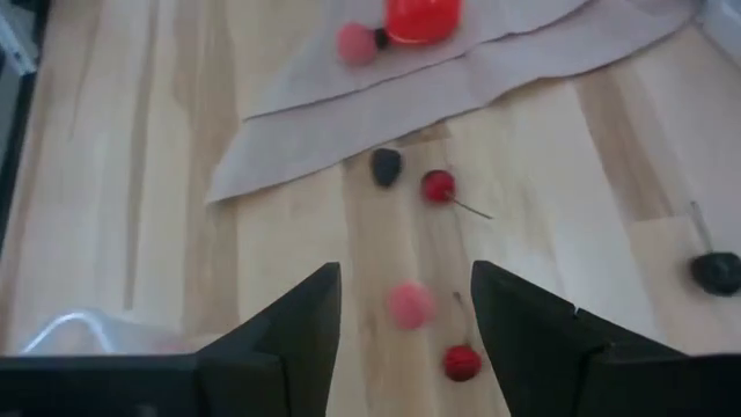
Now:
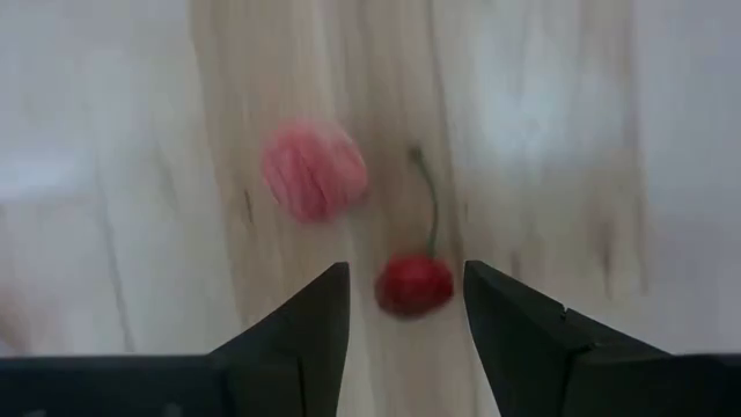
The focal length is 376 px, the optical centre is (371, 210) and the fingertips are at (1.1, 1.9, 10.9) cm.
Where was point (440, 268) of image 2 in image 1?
[473, 353]
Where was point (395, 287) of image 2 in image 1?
[451, 360]
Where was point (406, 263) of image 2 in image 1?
[455, 351]
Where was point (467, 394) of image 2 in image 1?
out of view
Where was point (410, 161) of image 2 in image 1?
[453, 297]
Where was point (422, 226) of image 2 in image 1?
[461, 330]
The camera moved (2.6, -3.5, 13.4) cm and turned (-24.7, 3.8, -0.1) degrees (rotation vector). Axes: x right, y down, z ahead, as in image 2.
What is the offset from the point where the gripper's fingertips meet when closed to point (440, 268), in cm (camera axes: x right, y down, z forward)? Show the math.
Same point in image 1: (473, 353)
Lens distortion: small
With the camera's turn undone = (473, 353) rotated by (24.7, -3.8, 0.1) degrees = (441, 184)
Shift in y = 184 - 268 = -84 px
Pixels from centre = 184 - 210 = -26 px
Depth = (focal length * move down - pixels from centre * move ahead) / shift = (376 * (-3.5) - (-26) * 13.4) / (-84) = (-1316 - (-348.4)) / (-84) = -967.6 / (-84) = 11.5 cm
Right of the camera = (x - centre x) * depth / focal length = (440 - 371) * 11.5 / 376 = 2.1 cm
Down from the camera = (y - centre y) * depth / focal length = (268 - 210) * 11.5 / 376 = 1.8 cm
Offset = (right, down, depth) - fingertips = (2.1, 1.8, 11.5) - (1.1, 1.9, 10.9) = (1.0, -0.1, 0.6) cm
Would the fingertips close on that exact spot? maybe
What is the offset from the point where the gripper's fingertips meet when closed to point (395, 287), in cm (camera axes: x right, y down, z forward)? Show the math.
Same point in image 1: (451, 360)
Lens distortion: small
With the camera's turn undone = (451, 360) rotated by (24.7, -3.8, 0.1) degrees = (420, 190)
Shift in y = 190 - 287 = -97 px
Pixels from centre = 190 - 210 = -20 px
Depth = (focal length * move down - pixels from centre * move ahead) / shift = (376 * (-3.5) - (-20) * 13.4) / (-97) = (-1316 - (-268)) / (-97) = -1048 / (-97) = 10.8 cm
Right of the camera = (x - centre x) * depth / focal length = (395 - 371) * 10.8 / 376 = 0.7 cm
Down from the camera = (y - centre y) * depth / focal length = (287 - 210) * 10.8 / 376 = 2.2 cm
Offset = (right, down, depth) - fingertips = (0.7, 2.2, 10.8) - (1.1, 1.9, 10.9) = (-0.4, 0.3, -0.1) cm
Would the fingertips close on that exact spot? yes
